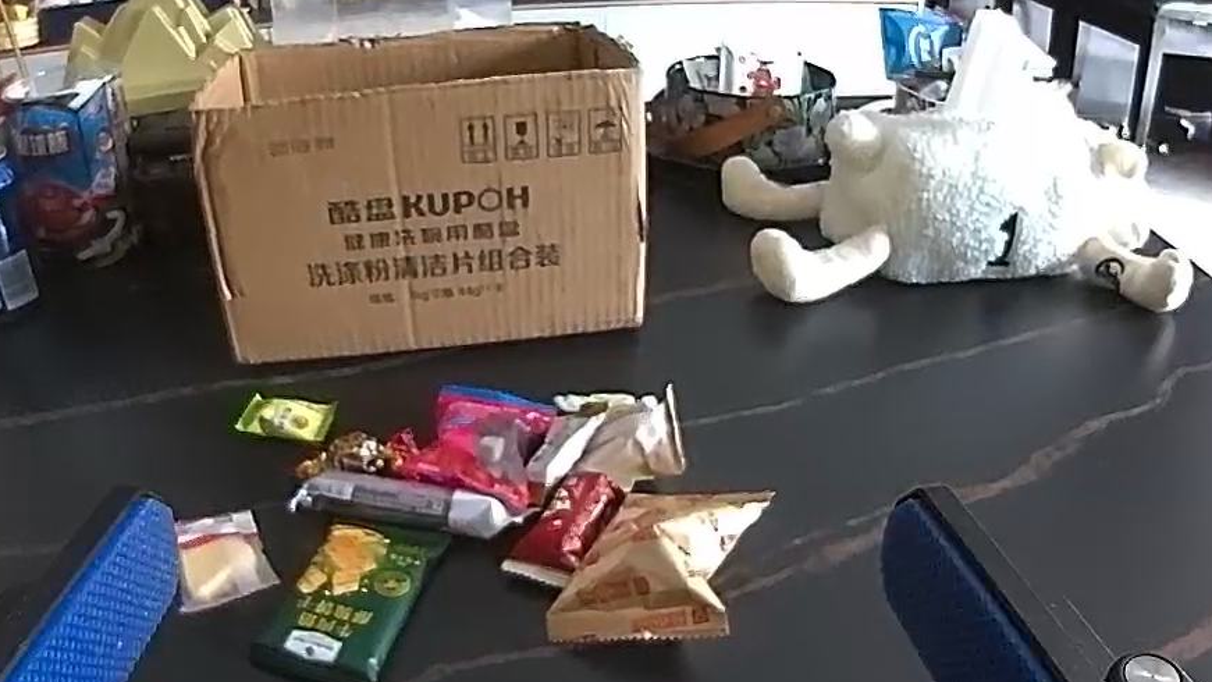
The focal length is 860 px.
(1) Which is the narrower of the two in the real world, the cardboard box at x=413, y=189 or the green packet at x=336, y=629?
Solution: The green packet
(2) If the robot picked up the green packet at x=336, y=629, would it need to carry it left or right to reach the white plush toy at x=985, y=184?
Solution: Right
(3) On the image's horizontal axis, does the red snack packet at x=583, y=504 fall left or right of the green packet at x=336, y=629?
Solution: Right
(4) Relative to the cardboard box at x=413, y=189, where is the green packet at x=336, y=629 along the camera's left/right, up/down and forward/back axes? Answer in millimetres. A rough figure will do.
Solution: Left: 13 millimeters, then down: 167 millimeters, then back: 138 millimeters
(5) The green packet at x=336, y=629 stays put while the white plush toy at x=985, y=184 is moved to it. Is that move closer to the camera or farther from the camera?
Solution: Closer
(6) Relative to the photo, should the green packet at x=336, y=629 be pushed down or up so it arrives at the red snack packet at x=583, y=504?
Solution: Up
